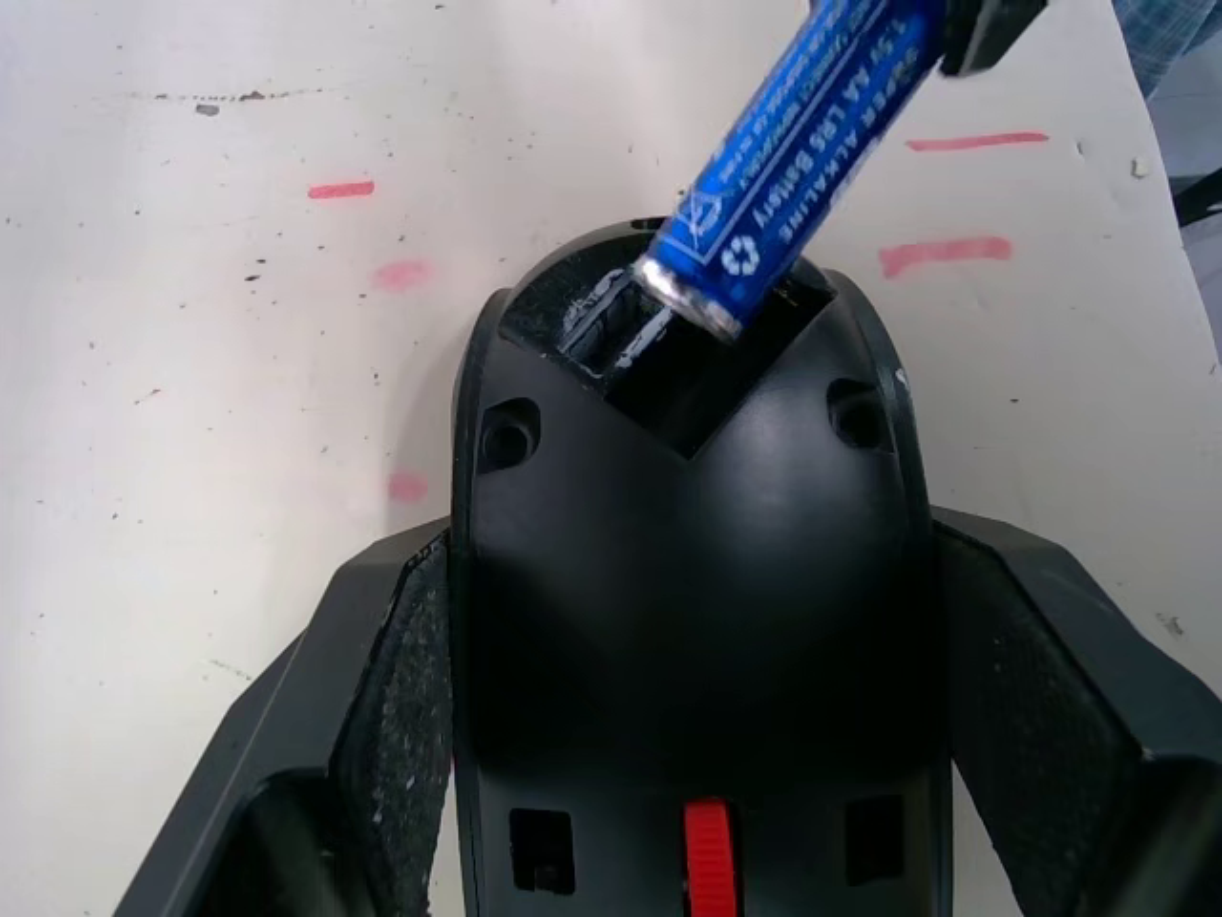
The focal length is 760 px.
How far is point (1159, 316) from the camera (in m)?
0.113
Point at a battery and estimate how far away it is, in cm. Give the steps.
Location: (860, 58)
Opposite edges: (745, 112), (847, 184)
Apparent span = sqrt((847 - 745)^2 + (184 - 112)^2) = 125 px
Actual span: about 1.3 cm
Depth = focal length * actual span / apparent span = 760 * 1.3 / 125 = 7.9 cm
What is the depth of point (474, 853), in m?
0.085
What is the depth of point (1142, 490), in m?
0.107
